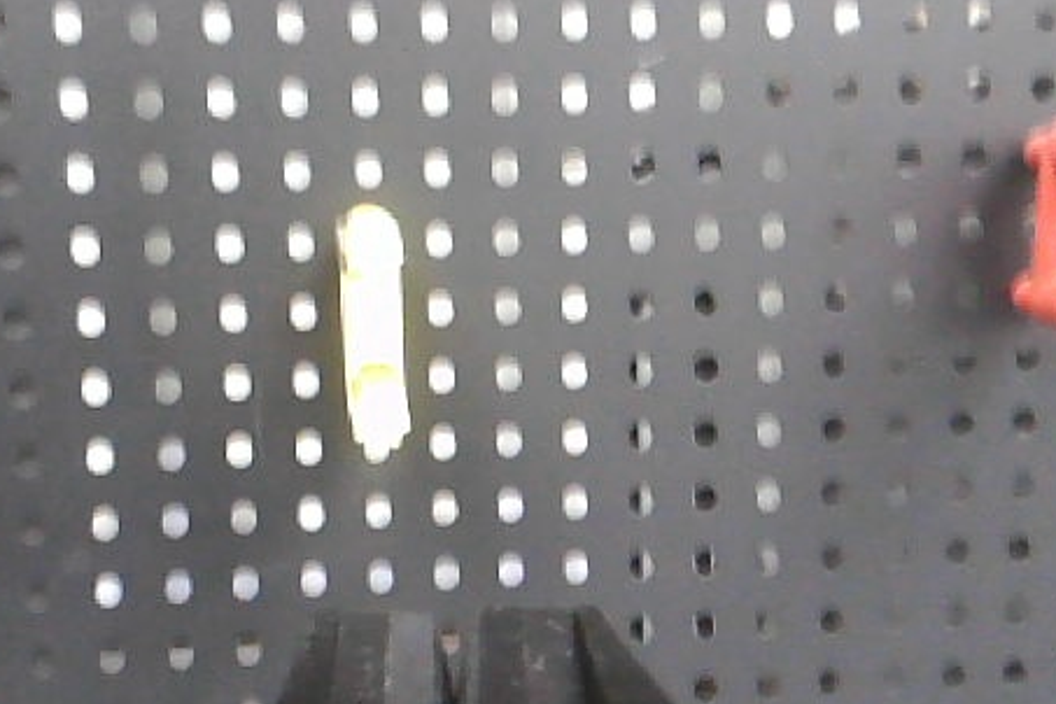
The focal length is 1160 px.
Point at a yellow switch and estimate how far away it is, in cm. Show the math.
Position in the image: (369, 231)
Edges: (368, 206), (379, 462)
Size in pixels = sqrt((379 - 368)^2 + (462 - 206)^2) = 256 px
Actual size: about 6.0 cm
Depth = focal length * actual size / size in pixels = 1160 * 6.0 / 256 = 27.2 cm
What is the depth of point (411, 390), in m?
0.273
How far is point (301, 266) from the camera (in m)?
0.266
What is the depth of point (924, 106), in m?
0.277
